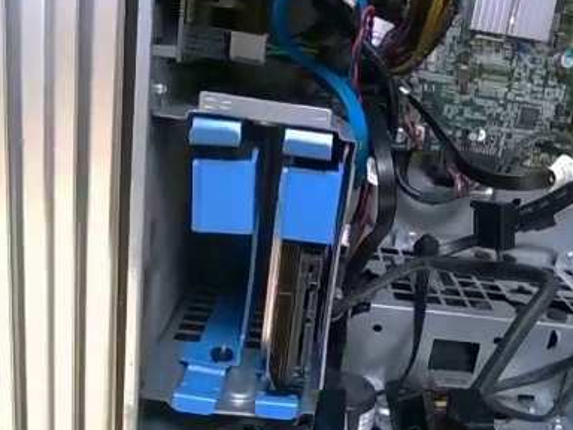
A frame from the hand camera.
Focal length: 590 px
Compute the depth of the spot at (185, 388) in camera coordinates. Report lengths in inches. 9.1 inches
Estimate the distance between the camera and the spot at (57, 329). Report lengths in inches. 15.7 inches
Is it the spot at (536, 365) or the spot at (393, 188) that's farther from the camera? The spot at (536, 365)
